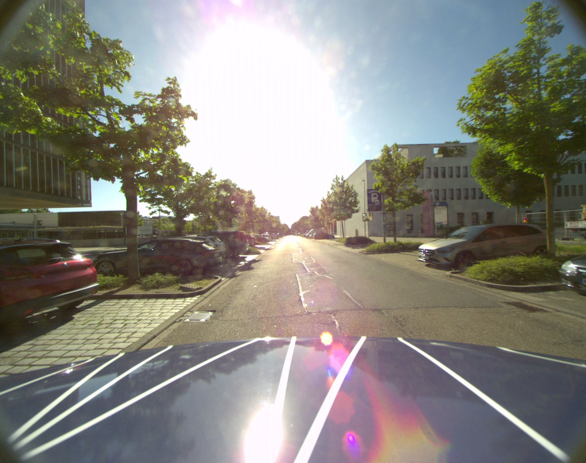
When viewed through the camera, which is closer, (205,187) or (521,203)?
(521,203)

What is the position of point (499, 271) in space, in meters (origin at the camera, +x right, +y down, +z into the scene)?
(5.50, 1.01, 5.50)

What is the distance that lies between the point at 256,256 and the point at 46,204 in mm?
22179

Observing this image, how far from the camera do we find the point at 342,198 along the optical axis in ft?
87.2

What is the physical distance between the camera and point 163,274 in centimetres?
767

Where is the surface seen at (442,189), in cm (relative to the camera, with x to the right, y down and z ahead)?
(2991, -897, 4151)

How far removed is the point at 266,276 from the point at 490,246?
821 centimetres

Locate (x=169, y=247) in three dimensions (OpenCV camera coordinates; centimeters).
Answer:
(-539, 61, 889)

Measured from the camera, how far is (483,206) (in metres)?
41.6

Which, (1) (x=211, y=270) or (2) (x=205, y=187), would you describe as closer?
(1) (x=211, y=270)

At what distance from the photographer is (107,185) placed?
6.23 m

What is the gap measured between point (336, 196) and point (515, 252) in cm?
2075

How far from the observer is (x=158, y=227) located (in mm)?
24153

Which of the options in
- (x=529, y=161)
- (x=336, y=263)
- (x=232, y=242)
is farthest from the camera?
(x=232, y=242)

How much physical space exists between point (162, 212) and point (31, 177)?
35.2 feet

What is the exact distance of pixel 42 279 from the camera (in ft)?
11.4

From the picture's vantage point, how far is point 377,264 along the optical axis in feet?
32.8

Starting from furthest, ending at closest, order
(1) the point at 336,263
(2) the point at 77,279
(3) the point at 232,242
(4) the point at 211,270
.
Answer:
(3) the point at 232,242, (1) the point at 336,263, (4) the point at 211,270, (2) the point at 77,279

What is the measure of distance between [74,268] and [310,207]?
48.7m

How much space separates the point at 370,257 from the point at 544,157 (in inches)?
315

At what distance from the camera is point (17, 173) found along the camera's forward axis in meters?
16.8

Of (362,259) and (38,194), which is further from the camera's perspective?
(38,194)

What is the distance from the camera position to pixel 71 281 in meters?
4.01
